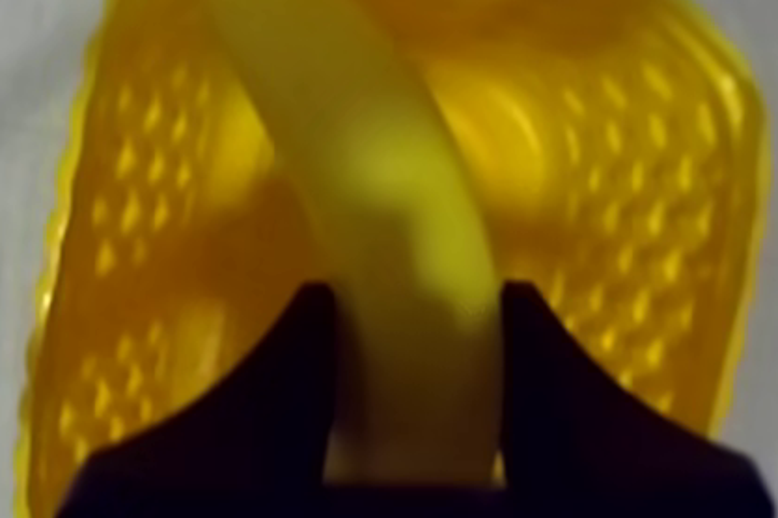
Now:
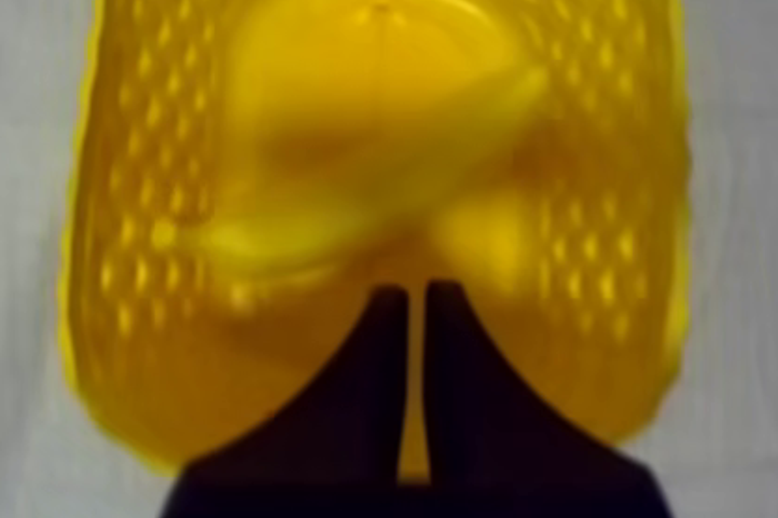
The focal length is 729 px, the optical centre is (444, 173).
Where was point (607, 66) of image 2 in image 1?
[654, 232]
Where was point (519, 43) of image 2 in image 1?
[553, 152]
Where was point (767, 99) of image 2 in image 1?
out of view
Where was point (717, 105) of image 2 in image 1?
hidden
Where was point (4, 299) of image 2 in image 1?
out of view
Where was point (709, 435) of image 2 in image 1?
out of view
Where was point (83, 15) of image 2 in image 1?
[55, 21]
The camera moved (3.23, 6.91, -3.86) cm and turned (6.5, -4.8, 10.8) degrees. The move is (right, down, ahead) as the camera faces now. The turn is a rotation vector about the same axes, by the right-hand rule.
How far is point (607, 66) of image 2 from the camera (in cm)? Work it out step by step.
In image 1: (654, 232)
Lens distortion: small
Without the rotation = (654, 232) rotated by (-6.5, 4.8, -10.8) degrees = (741, 271)
Shift in y = 271 - 66 = 205 px
Pixels from centre = 271 - 173 = 98 px
Depth = (focal length * move down - pixels from centre * move ahead) / shift = (729 * 6.91 - 98 * (-3.86)) / 205 = (5037.39 - (-378.28)) / 205 = 5415.67 / 205 = 26.4 cm
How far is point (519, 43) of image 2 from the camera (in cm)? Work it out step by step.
In image 1: (553, 152)
Lens distortion: small
Without the rotation = (553, 152) rotated by (-6.5, 4.8, -10.8) degrees = (618, 208)
Shift in y = 208 - 43 = 165 px
Pixels from centre = 208 - 173 = 35 px
Depth = (focal length * move down - pixels from centre * move ahead) / shift = (729 * 6.91 - 35 * (-3.86)) / 165 = (5037.39 - (-135.1)) / 165 = 5172.49 / 165 = 31.3 cm
